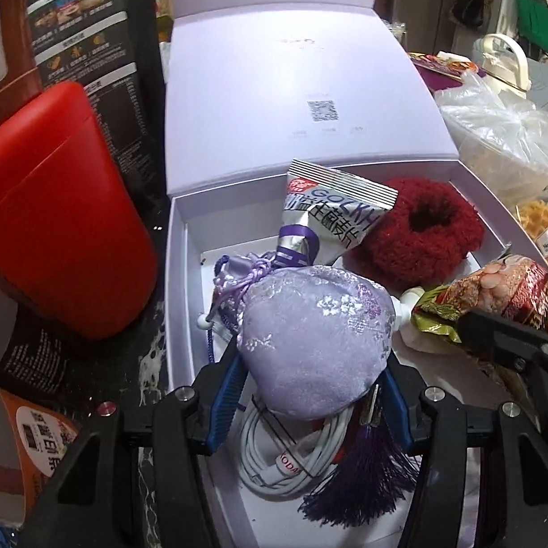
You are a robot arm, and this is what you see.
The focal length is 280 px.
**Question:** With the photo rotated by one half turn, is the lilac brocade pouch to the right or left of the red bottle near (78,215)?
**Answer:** left

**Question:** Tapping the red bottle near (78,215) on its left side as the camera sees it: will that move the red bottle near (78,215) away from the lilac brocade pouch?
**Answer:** no

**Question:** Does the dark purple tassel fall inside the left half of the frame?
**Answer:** no

